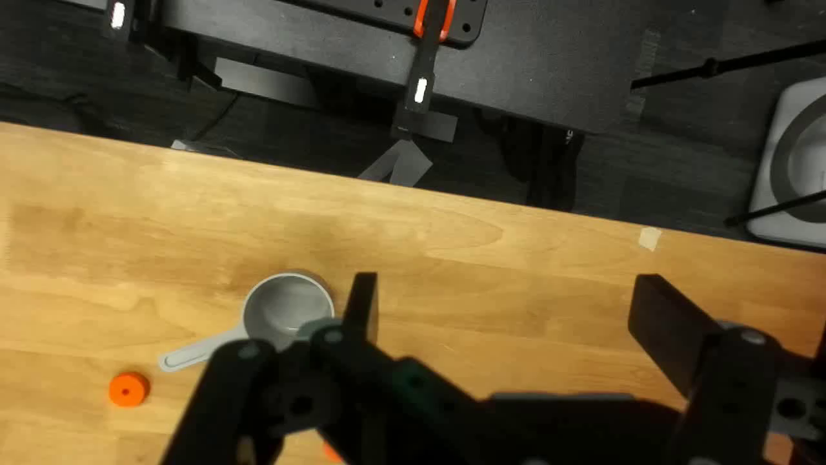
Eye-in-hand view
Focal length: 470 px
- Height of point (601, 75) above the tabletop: 9.0 cm
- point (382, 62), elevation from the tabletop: 7.2 cm
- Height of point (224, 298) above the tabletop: 0.0 cm
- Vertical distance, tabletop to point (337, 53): 6.9 cm
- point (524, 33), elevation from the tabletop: 8.8 cm
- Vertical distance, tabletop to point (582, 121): 8.8 cm
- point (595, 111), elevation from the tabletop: 8.9 cm
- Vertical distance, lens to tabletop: 50.3 cm
